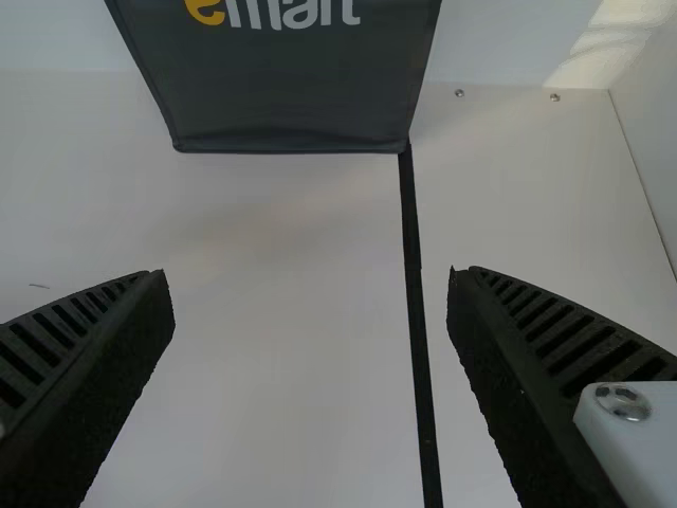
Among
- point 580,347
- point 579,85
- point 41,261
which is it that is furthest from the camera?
point 579,85

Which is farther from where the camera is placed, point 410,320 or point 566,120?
point 566,120

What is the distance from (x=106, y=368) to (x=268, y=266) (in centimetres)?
38.5

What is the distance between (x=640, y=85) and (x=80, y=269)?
731 millimetres

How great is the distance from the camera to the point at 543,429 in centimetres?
6.7

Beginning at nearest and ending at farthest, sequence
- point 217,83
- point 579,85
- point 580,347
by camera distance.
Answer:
point 580,347
point 217,83
point 579,85

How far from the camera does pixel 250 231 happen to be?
0.48 metres

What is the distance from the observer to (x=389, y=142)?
527 millimetres

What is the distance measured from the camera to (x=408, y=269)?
1.544ft

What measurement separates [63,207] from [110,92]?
0.18 metres

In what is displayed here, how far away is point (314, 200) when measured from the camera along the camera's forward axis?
1.651 feet

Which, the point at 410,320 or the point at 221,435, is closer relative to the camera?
the point at 221,435

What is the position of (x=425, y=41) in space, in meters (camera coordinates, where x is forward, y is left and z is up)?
(0.388, -0.081, 0.199)

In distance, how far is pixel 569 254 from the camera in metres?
0.49

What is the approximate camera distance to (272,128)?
49.0 cm

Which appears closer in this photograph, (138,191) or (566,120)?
(138,191)

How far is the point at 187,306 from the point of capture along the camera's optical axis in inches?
17.33

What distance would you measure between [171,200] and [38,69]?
30.0 cm

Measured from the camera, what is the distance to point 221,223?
484 millimetres

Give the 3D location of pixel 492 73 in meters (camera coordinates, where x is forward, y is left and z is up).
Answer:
(0.583, -0.216, 0.254)

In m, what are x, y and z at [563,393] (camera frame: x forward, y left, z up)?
(0.072, -0.039, -0.024)

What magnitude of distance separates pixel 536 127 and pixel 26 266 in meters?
0.66
